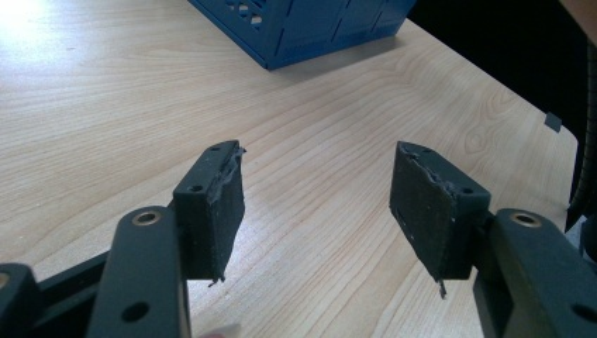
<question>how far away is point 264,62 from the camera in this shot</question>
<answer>about 0.269m</answer>
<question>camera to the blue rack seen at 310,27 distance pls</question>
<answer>about 0.270m</answer>
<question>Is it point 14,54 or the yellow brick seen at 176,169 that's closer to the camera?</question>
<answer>I can't find the yellow brick in this picture.</answer>
